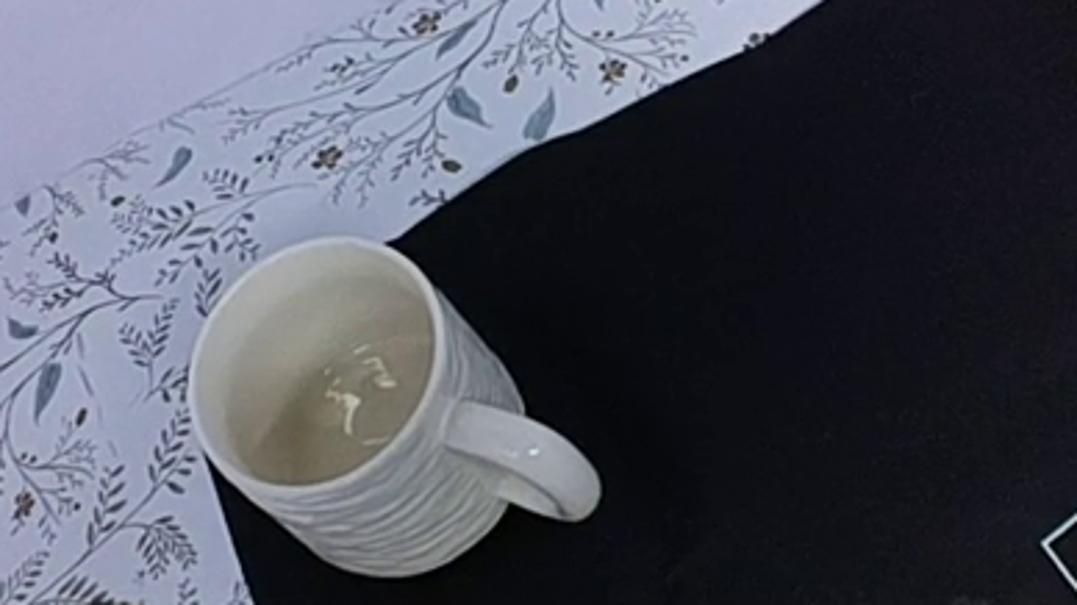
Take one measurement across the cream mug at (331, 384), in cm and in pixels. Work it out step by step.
Real size ~ 12.1 cm
Edges: (239, 279), (472, 543)
Size in pixels = sqrt((472 - 239)**2 + (543 - 279)**2) = 352 px
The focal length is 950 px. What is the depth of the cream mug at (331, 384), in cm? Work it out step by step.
Depth = focal length * real size / size in pixels = 950 * 12.1 / 352 = 32.7 cm
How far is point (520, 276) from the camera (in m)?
0.382
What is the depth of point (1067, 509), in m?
0.276
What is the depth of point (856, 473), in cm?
30.4
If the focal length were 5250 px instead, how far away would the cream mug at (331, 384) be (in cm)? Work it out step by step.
Depth = focal length * real size / size in pixels = 5250 * 12.1 / 352 = 180.5 cm
